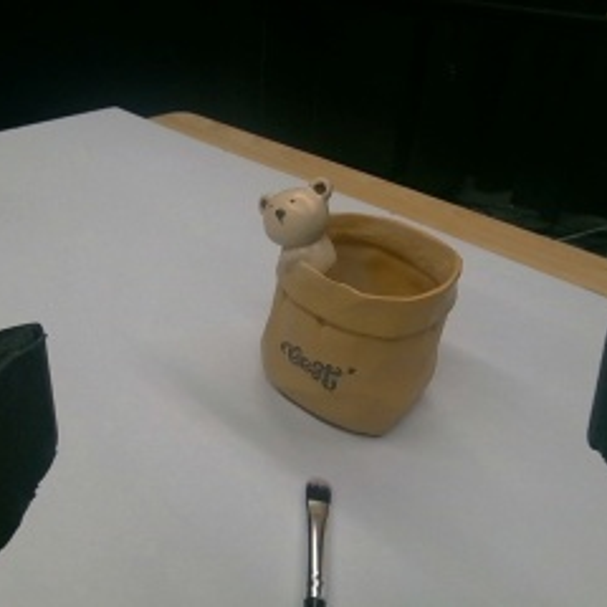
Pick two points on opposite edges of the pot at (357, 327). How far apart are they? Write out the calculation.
True span ≈ 9.6 cm
Edges: (291, 397), (381, 218)
Span in pixels = √((381 - 291)² + (397 - 218)²) = 200 px
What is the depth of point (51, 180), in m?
0.479
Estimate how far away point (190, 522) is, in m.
0.215
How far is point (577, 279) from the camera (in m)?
0.411
